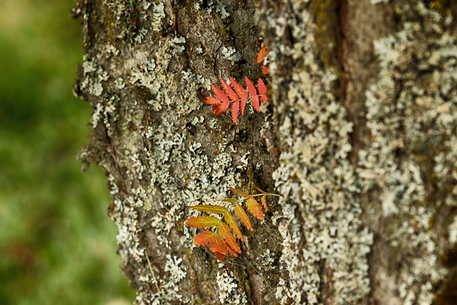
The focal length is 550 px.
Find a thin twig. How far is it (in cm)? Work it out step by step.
Location: (152, 271)
Opposite edges: (144, 250), (161, 293)
Span in pixels = sqrt((161 - 144)**2 + (293 - 250)**2) = 46 px
Real span ~ 5.1 cm
Distance from the camera = focal length * real span / span in pixels = 550 * 5.1 / 46 = 61.0 cm
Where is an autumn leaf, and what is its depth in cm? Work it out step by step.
Location: (236, 97)
Opposite edges: (205, 102), (266, 91)
Span in pixels = sqrt((266 - 205)**2 + (102 - 91)**2) = 62 px
Real span ~ 5.9 cm
Distance from the camera = focal length * real span / span in pixels = 550 * 5.9 / 62 = 52.3 cm
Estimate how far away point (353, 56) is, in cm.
42.0
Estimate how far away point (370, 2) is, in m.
0.409
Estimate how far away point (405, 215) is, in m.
0.423
